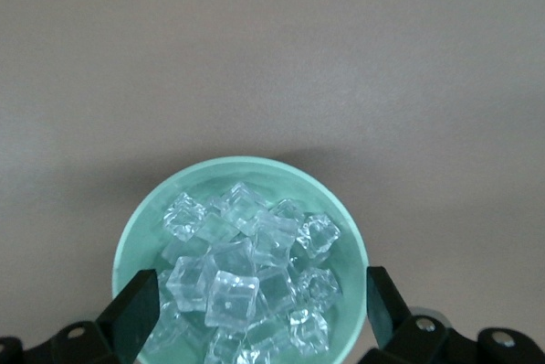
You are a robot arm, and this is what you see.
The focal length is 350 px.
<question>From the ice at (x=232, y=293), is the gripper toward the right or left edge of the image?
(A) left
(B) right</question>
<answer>(B) right</answer>
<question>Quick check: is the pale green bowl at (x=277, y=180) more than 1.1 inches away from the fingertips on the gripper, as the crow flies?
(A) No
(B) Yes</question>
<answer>(B) Yes</answer>
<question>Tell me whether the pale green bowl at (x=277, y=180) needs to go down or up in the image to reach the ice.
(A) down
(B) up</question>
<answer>(A) down</answer>
